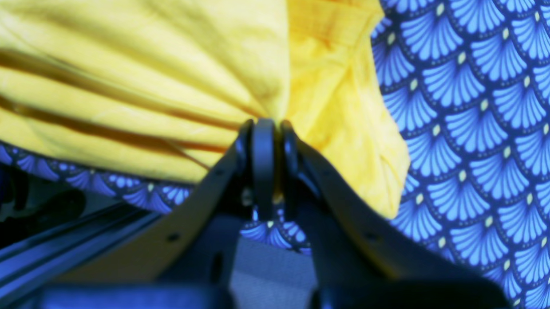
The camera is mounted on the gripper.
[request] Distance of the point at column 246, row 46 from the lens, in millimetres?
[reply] The scene depth at the point at column 246, row 46 is 114 mm.
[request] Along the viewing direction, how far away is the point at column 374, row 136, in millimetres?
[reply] The point at column 374, row 136 appears at a camera distance of 128 mm.
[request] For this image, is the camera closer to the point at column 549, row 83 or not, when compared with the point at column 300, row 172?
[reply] nope
